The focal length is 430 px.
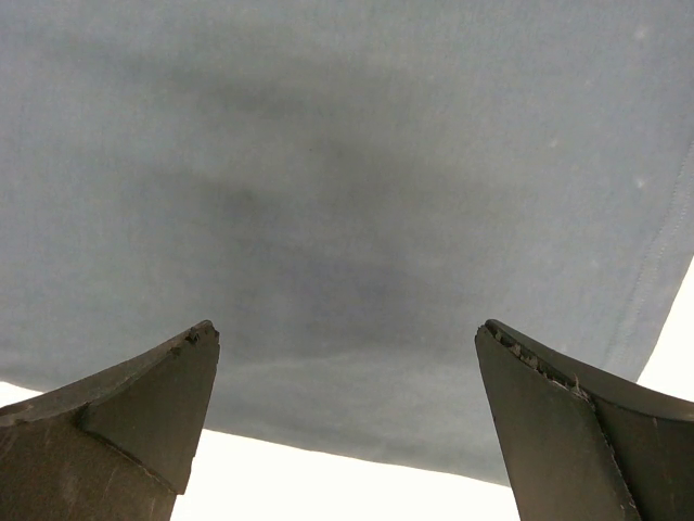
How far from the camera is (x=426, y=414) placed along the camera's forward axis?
9.44 inches

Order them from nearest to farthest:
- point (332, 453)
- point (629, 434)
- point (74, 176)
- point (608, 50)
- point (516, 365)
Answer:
1. point (629, 434)
2. point (516, 365)
3. point (608, 50)
4. point (74, 176)
5. point (332, 453)

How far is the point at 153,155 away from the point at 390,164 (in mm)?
117

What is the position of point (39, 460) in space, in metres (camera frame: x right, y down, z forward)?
(-0.046, 0.030, 0.063)

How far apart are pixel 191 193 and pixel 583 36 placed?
0.641ft

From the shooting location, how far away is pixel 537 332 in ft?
0.728

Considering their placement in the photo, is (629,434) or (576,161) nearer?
(629,434)

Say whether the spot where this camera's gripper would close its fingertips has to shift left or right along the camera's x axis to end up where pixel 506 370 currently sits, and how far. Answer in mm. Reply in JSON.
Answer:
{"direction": "right", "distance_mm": 47}

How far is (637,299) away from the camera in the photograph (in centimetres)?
21.4

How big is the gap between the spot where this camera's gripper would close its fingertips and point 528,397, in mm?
65

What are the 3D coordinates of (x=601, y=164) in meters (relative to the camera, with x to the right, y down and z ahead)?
(0.119, -0.045, 0.197)

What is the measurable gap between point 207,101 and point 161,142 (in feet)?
0.102

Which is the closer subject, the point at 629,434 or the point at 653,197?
the point at 629,434

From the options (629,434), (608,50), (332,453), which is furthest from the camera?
(332,453)

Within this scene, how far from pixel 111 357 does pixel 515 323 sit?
22.7 centimetres

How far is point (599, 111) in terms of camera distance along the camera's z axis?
0.628ft

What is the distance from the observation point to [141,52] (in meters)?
0.196

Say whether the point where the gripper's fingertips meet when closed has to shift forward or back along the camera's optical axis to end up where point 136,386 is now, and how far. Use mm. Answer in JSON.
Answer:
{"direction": "back", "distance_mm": 58}

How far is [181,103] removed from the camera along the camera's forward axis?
201 mm

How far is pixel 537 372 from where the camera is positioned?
10.0 cm

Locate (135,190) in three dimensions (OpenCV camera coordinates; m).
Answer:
(-0.108, -0.035, 0.214)

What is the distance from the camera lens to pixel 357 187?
20.7 centimetres

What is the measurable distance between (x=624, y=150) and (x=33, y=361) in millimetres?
338

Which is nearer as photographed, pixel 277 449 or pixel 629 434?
pixel 629 434

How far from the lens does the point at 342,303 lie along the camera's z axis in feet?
0.734

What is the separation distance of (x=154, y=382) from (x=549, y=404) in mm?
91

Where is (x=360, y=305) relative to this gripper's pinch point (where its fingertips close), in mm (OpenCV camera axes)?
(9, 0, 75)
